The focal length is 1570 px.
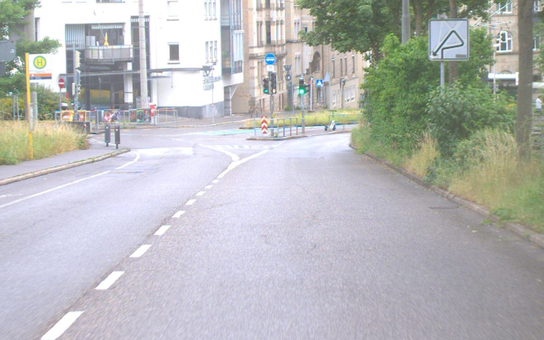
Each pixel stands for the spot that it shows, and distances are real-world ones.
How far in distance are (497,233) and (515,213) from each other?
1431 millimetres

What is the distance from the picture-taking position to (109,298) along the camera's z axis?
12.8 m

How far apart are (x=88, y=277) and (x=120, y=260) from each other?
1.53m

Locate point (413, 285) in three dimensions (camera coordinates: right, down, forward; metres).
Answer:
(1.24, 1.01, 13.71)

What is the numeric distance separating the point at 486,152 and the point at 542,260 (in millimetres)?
11738

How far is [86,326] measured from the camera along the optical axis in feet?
36.6

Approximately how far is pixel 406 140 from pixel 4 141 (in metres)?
11.5

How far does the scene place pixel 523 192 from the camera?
2186cm

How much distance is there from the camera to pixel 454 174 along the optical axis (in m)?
28.2

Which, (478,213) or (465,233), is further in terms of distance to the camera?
(478,213)

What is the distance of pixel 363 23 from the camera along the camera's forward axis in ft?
211

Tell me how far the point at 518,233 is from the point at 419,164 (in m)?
18.2

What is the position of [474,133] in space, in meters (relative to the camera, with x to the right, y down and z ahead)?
(3.82, -0.68, 29.55)

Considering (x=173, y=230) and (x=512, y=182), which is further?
(x=512, y=182)

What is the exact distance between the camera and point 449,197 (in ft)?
87.4

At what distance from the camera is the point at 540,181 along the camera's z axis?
21088 millimetres

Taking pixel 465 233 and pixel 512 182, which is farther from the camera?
pixel 512 182

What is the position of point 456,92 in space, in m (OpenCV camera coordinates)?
(3.80, -1.59, 32.20)

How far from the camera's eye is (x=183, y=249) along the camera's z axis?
17174 mm

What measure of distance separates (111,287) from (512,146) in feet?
40.4

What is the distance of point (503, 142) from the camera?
1082 inches
